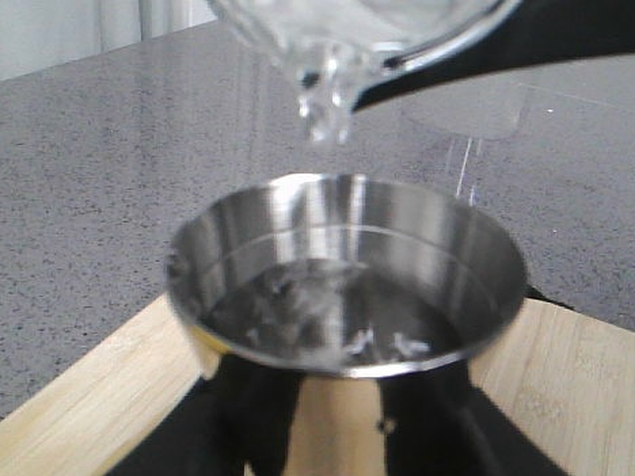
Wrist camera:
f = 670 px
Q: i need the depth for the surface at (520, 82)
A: Around 79.9 cm
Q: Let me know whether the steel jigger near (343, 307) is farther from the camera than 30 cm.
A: No
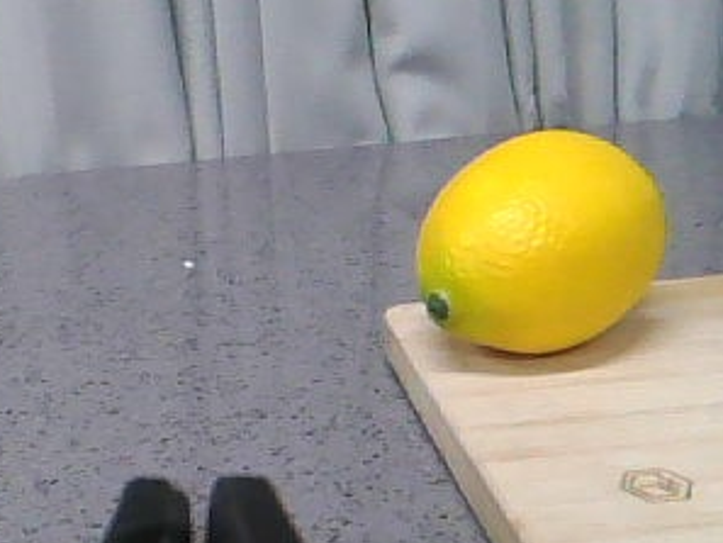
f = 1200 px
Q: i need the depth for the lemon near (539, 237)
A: Around 36.5 cm
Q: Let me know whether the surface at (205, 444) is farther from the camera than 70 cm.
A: No
